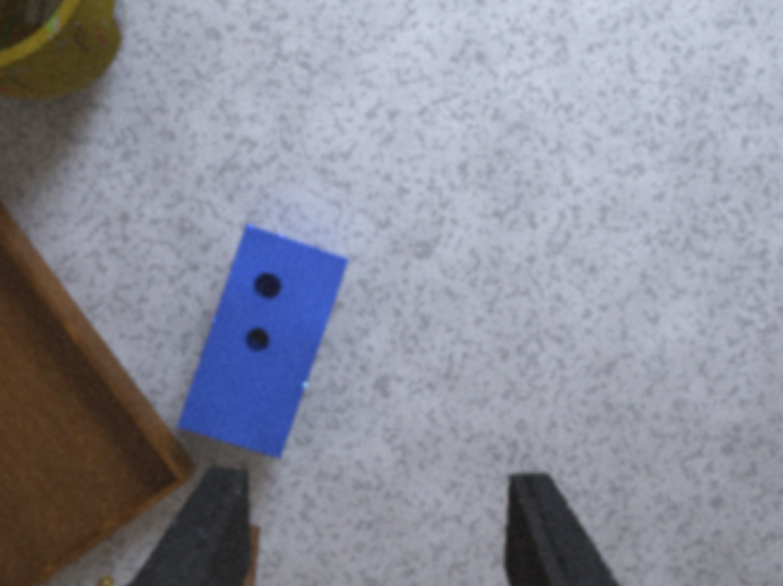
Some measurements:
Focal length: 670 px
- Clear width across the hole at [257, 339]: 11 millimetres
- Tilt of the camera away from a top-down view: 7 degrees
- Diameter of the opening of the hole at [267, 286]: 12 millimetres
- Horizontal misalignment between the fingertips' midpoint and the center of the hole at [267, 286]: 42 millimetres
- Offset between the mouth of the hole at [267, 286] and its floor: 20 millimetres
